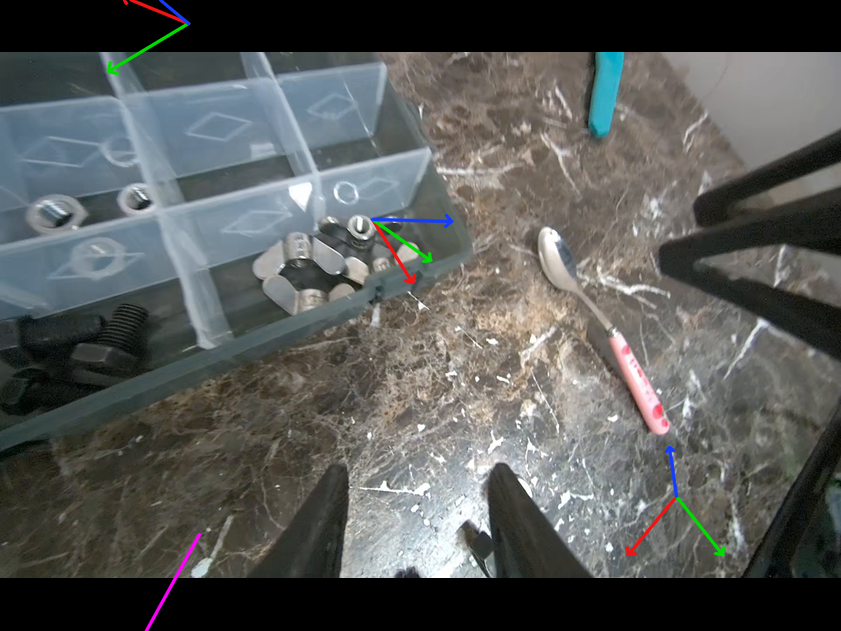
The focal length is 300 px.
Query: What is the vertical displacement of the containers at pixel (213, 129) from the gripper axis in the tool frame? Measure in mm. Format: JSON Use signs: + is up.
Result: {"up_mm": 101}
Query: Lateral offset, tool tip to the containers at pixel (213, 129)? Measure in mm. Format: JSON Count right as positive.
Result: {"right_mm": -119}
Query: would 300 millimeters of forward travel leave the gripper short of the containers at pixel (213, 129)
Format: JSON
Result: {"result": false}
